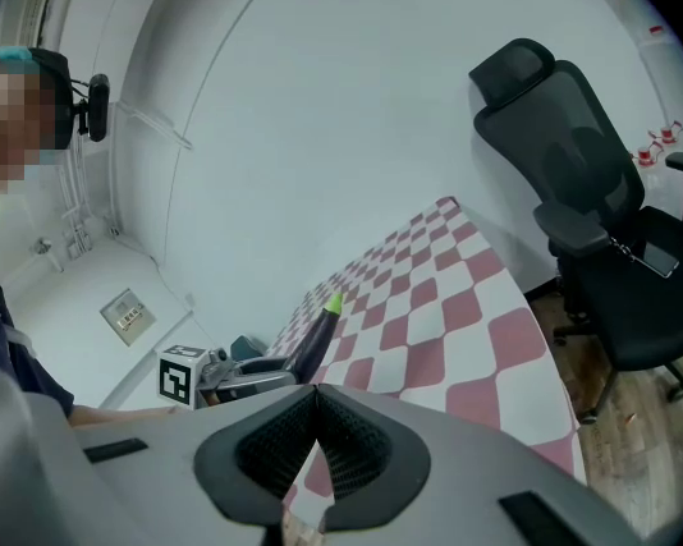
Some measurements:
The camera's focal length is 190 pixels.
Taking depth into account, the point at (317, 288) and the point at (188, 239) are 1.276 m apart.
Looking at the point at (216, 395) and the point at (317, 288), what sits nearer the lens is the point at (216, 395).
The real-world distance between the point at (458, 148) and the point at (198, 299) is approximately 2.555 m.
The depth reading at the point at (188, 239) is 1.395 m.
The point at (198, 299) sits 1.861 m from the camera.
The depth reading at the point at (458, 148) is 0.661 m.
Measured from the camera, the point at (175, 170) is 1.048 m away.
